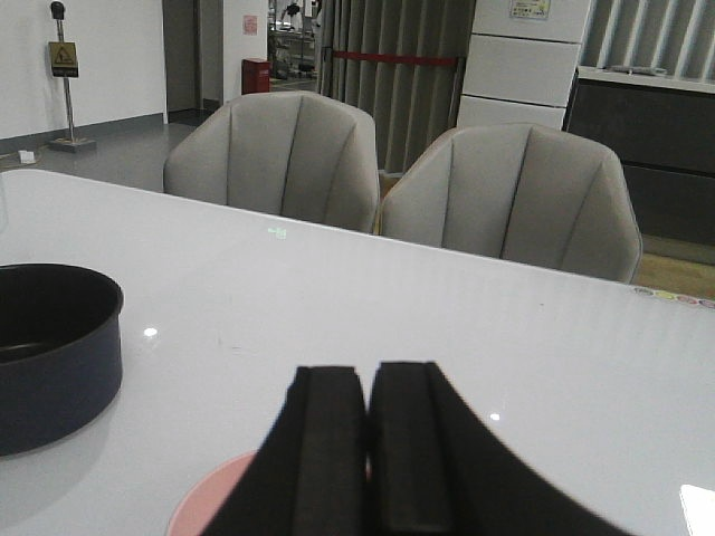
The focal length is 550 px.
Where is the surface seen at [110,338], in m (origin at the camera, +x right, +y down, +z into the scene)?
(-0.202, 0.066, 0.441)

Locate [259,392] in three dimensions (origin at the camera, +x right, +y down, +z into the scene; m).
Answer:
(-0.093, 0.124, 0.501)

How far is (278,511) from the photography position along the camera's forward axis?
65 millimetres

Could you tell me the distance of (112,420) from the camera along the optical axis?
453 millimetres

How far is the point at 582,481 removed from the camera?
435 millimetres

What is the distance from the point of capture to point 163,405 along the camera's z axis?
1.554 feet

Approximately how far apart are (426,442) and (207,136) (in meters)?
1.17

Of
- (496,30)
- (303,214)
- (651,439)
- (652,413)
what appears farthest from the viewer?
(496,30)

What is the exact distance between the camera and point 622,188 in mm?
964

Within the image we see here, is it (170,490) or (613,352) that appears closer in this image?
(170,490)

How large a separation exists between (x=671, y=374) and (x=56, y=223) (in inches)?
33.18

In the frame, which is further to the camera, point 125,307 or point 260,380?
point 125,307

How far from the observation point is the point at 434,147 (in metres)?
1.09

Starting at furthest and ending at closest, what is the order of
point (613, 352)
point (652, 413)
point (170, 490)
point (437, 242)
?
point (437, 242)
point (613, 352)
point (652, 413)
point (170, 490)

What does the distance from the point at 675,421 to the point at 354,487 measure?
54.6cm

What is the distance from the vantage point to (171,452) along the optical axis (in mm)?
426

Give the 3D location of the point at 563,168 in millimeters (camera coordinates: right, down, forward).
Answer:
(376, -165, 1025)

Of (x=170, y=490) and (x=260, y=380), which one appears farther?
(x=260, y=380)

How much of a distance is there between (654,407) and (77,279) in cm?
55.6

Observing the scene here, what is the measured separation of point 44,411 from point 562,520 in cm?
43.6

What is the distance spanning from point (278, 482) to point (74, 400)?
41.9 cm

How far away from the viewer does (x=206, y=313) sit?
622 mm

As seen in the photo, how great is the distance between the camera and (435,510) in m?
0.07
